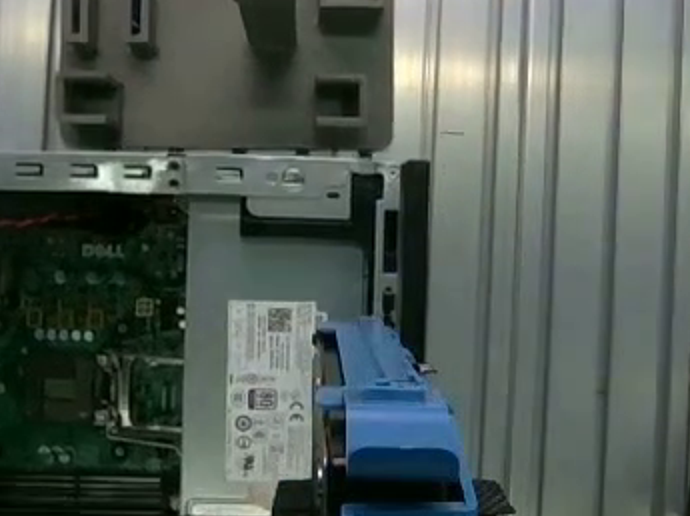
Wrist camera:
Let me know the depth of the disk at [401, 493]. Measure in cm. 12.7 centimeters
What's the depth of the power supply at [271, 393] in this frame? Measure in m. 0.345 meters
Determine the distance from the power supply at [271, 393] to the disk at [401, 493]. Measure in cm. 22.2 centimeters
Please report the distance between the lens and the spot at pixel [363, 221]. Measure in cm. 33.5 centimeters
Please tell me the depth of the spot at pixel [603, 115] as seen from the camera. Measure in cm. 51.1 centimeters
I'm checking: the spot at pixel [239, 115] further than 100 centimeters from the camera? No
